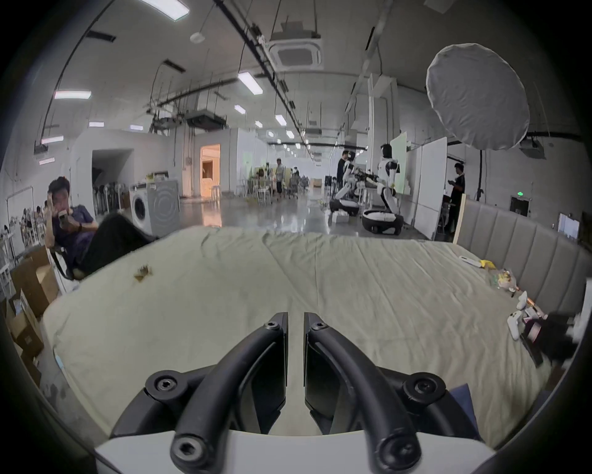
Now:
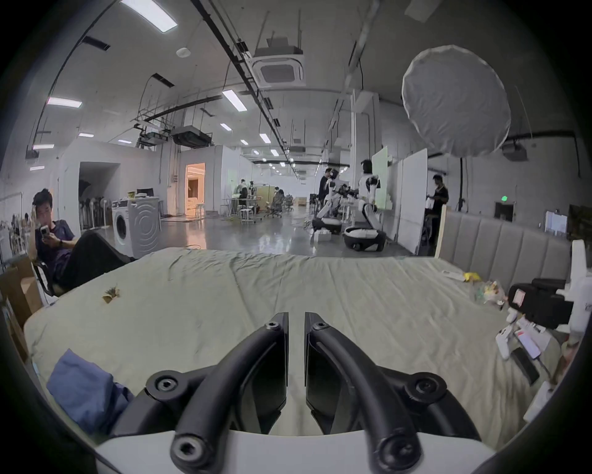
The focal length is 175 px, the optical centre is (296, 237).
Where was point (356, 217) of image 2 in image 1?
[374, 200]
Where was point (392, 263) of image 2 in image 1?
[415, 245]
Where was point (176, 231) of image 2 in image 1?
[192, 212]
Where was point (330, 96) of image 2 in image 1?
[347, 79]
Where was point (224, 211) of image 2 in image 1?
[240, 191]
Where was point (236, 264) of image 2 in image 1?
[267, 240]
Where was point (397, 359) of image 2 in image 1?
[428, 327]
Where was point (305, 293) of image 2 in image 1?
[340, 268]
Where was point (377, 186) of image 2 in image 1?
[397, 171]
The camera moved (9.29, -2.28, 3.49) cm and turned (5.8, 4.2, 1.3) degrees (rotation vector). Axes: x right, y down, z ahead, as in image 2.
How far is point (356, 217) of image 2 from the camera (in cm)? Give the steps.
In image 1: (374, 200)
Lens distortion: too large to triangulate
Depth ≈ 386.2 cm
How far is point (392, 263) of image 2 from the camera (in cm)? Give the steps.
In image 1: (415, 245)
Lens distortion: too large to triangulate
Depth ≈ 93.2 cm
